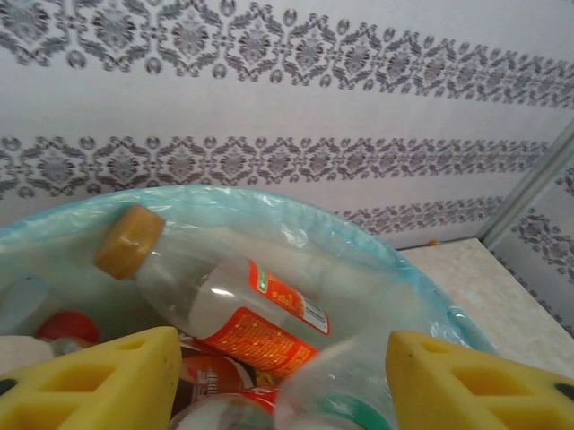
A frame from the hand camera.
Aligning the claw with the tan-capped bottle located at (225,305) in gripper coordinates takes 1.3 inches left and 2.5 inches down.
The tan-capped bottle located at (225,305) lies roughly 4.5 inches from the fingertips.
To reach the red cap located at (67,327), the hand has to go left.
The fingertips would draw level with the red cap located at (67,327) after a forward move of 3.0 inches.
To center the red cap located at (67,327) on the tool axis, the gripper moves 4.7 inches left and 2.6 inches down.
